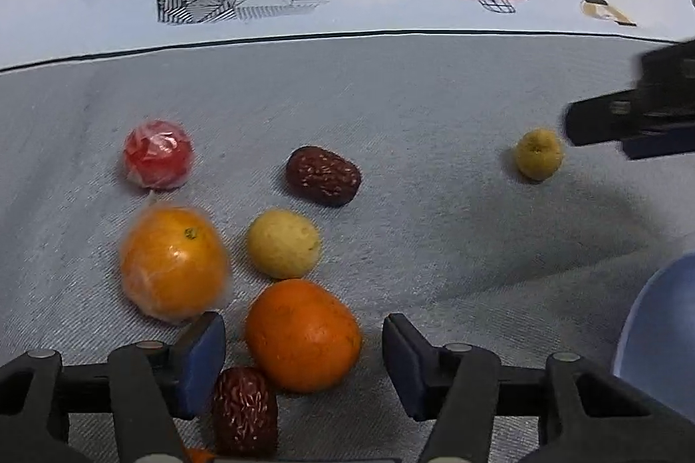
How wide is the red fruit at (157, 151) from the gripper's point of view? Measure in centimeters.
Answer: ~3.0 centimetres.
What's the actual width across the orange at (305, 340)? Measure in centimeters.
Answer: ~3.5 centimetres.
